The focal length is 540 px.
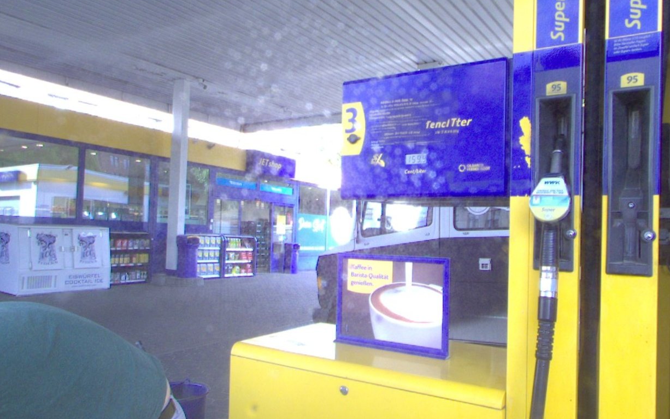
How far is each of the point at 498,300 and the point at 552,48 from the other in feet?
14.5

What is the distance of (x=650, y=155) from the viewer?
119 cm

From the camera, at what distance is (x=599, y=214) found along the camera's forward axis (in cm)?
132

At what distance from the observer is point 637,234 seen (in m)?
1.18

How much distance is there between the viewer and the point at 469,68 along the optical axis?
146 cm

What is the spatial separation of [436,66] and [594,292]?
4.08m

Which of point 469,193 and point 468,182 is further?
point 469,193

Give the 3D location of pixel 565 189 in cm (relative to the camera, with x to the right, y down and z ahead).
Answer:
(50, -4, 113)

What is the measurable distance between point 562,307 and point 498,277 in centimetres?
63

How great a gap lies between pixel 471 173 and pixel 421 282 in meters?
4.57

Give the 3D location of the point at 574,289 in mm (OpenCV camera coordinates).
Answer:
(2216, 701, 4842)

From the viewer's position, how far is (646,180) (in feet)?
4.09

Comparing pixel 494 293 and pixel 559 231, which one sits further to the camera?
pixel 494 293

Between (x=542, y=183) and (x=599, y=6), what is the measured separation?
371 mm

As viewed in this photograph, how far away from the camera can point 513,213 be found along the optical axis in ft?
4.37

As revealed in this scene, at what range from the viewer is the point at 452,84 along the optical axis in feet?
4.93

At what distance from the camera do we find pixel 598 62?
1305 millimetres

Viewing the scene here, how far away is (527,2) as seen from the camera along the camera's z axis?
1.19 metres

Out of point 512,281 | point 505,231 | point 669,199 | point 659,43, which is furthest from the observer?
point 512,281

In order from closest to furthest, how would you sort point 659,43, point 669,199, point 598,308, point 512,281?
1. point 659,43
2. point 669,199
3. point 598,308
4. point 512,281

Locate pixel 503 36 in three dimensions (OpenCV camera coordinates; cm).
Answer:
(38, -36, 118)

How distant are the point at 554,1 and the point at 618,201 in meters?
0.44

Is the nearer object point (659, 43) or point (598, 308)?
point (659, 43)
